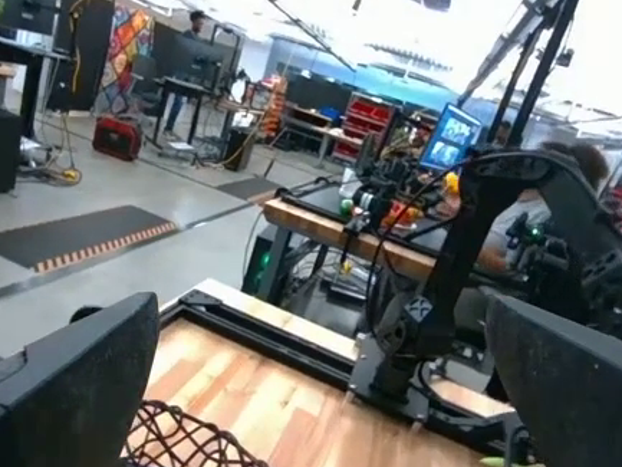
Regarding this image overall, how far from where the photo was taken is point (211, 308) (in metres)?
0.825

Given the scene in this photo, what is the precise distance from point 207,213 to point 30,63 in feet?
6.190

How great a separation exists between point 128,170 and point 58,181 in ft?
3.301

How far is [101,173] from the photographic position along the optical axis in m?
4.488

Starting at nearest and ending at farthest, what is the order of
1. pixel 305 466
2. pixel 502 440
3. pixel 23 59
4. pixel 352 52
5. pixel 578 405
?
pixel 578 405 → pixel 305 466 → pixel 502 440 → pixel 23 59 → pixel 352 52

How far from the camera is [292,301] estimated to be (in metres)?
2.591

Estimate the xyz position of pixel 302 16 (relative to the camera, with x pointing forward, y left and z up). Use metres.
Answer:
(5.241, 0.104, 2.445)

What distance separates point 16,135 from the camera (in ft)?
10.594

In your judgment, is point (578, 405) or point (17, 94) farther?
point (17, 94)

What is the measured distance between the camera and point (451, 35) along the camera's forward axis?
4927 mm

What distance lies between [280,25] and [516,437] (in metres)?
5.371

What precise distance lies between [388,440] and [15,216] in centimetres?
317.5

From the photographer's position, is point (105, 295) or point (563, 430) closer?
point (563, 430)

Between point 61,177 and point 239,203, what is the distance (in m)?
1.701

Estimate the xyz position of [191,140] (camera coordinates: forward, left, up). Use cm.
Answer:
(564.0, 146.6, 114.3)

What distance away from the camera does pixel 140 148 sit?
5315 mm

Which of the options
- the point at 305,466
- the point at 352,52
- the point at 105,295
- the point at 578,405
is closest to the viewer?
the point at 578,405

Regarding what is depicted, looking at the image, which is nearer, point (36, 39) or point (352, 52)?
point (36, 39)

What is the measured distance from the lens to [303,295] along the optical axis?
268.7cm

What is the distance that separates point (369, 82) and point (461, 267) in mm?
4956

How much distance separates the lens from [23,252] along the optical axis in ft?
8.516

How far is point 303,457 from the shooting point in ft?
1.870

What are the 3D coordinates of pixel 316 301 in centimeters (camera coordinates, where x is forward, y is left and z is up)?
(279.4, -3.0, -40.4)
